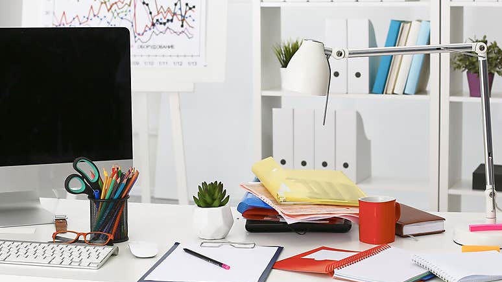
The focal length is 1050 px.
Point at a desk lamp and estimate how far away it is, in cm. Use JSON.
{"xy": [318, 84], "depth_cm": 263.6}
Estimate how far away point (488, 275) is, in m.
2.440
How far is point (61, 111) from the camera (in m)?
2.943
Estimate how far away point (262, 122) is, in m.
4.493
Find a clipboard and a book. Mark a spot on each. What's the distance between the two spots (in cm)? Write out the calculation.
Clipboard: at (211, 274), depth ≈ 249.8 cm
Book: at (360, 266), depth ≈ 252.7 cm
Offset across the image ≈ 35.8 cm
Depth offset = 252.7 - 249.8 = 2.9 cm
Distance = √(offset across the image² + depth offset²) = √(35.8² + 2.9²) = 35.9 cm
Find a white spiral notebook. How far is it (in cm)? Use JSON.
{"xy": [473, 266], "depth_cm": 248.9}
